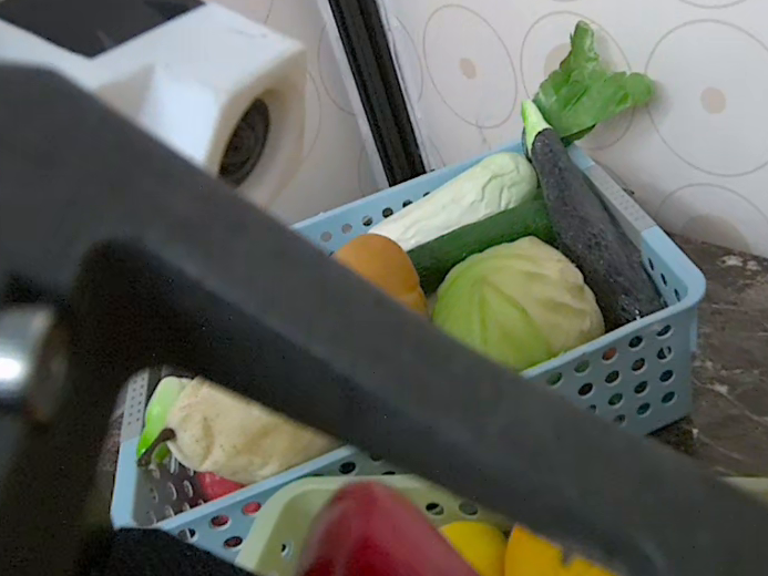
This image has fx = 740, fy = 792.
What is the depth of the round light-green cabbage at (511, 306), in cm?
36.1
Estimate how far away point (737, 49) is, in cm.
46.4
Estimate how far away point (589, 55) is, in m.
0.51
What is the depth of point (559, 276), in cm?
37.0
